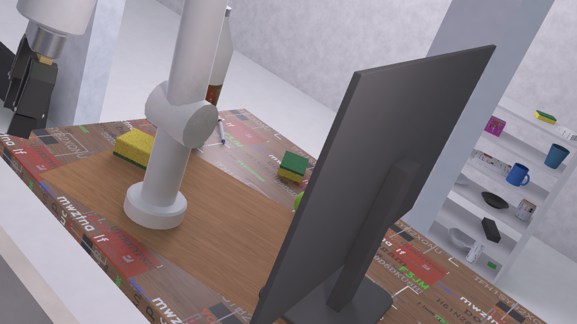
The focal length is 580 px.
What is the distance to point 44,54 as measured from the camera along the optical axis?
61.1 cm

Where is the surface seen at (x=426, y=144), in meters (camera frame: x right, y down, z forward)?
(0.229, -0.028, 0.954)

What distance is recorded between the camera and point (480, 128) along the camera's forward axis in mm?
2246

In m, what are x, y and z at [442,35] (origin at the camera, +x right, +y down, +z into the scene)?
(0.538, -0.444, 2.008)

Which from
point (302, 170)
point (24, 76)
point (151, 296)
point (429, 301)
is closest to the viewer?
point (24, 76)

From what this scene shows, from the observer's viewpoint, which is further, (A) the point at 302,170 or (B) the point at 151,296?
(A) the point at 302,170

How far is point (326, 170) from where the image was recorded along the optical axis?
59.4cm

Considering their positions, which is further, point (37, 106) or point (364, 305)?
point (364, 305)

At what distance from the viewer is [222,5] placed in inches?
32.21

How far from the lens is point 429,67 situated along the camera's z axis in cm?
72.1

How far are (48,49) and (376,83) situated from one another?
347 millimetres

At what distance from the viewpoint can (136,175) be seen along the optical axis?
43.24 inches

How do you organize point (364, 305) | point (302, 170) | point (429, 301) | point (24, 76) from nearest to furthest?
point (24, 76), point (364, 305), point (429, 301), point (302, 170)

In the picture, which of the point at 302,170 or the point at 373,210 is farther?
the point at 302,170

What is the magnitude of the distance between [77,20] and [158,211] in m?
0.410

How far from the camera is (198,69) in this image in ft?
2.812

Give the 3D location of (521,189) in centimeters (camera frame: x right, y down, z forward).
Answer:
(111.6, 13.4, 275.1)

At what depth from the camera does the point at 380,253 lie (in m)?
1.153

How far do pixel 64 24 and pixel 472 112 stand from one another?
1710 millimetres

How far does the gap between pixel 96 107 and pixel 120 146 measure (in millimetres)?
1707

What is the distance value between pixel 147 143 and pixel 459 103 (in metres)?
0.598

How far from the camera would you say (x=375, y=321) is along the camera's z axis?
941 millimetres

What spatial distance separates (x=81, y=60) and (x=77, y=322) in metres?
2.224
